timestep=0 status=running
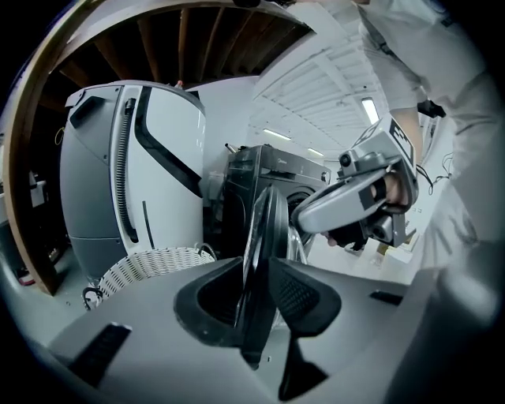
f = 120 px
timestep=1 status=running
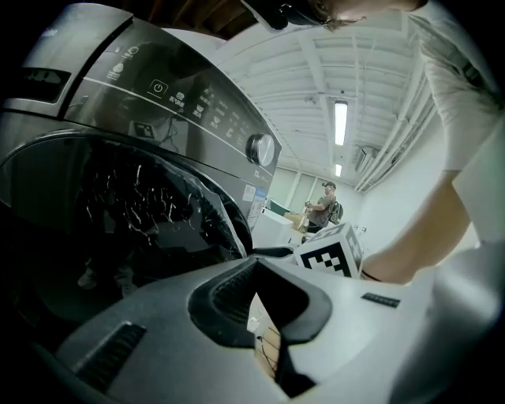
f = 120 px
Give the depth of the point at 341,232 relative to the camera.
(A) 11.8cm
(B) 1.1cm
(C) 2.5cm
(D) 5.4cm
A

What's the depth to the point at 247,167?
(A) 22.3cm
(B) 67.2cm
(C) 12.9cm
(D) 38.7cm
A

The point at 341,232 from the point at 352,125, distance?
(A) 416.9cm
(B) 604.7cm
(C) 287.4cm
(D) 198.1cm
C

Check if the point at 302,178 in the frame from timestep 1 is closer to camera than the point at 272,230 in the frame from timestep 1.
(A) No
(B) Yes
A

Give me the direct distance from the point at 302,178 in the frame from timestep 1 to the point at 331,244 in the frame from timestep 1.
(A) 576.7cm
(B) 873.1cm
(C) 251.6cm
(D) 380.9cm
A

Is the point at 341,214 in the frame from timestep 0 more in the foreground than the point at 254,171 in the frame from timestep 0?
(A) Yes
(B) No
A

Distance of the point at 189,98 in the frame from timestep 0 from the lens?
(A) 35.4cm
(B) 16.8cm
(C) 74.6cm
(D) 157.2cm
A

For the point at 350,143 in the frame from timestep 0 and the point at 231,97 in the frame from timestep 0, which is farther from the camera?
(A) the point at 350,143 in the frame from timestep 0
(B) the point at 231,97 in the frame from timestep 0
A

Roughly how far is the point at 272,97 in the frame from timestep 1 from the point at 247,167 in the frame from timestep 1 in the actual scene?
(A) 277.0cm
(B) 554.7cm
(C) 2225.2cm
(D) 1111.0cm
A

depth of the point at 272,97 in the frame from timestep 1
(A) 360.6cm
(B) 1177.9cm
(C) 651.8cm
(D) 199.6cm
D

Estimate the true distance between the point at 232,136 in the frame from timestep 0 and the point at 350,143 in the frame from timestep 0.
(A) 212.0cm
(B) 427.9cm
B

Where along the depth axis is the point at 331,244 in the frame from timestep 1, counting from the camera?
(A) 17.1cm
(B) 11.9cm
B

